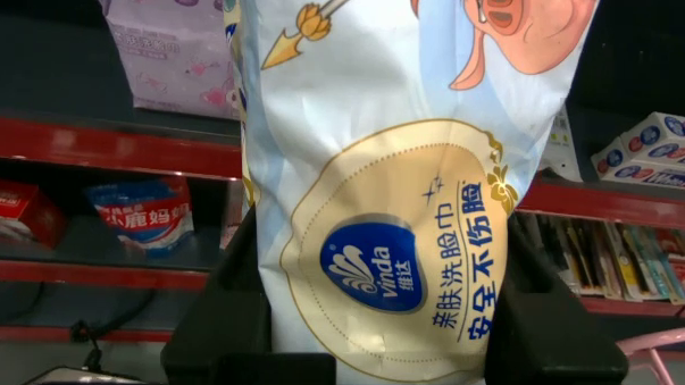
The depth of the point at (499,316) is 3.1 in.
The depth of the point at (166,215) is 25.2 in.
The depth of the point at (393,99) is 2.5 in.
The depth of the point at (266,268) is 3.0 in.
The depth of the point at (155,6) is 11.1 in.
